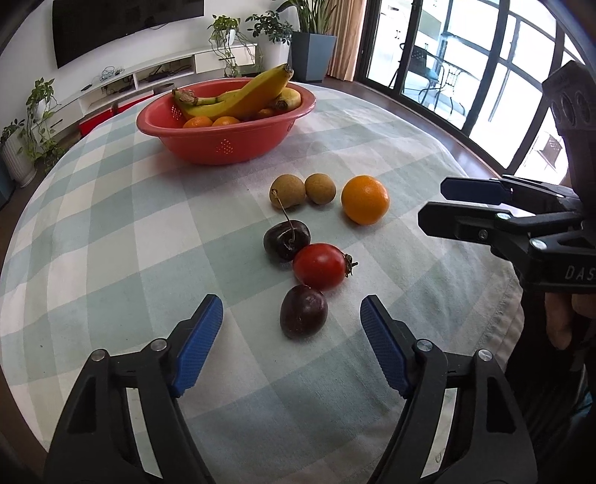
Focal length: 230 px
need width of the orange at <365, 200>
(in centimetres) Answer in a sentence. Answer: The breadth of the orange at <365, 200> is about 3.8 cm.
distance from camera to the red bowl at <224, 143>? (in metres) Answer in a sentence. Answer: The red bowl at <224, 143> is at a depth of 0.178 m.
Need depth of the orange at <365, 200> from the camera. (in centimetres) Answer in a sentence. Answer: From where the picture was taken, the orange at <365, 200> is about 16.3 cm away.
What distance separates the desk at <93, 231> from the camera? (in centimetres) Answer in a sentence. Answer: The depth of the desk at <93, 231> is 15.7 cm.
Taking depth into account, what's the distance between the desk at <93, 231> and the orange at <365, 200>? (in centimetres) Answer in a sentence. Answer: The vector from the desk at <93, 231> to the orange at <365, 200> has a length of 24.1 cm.
